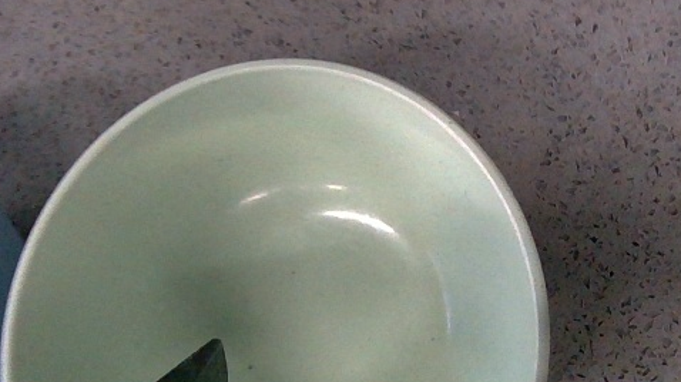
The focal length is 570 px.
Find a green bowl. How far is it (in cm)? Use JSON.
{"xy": [289, 210], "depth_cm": 17.9}
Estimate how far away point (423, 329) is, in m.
0.174
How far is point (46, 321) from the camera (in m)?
0.137
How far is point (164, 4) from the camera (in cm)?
21.2
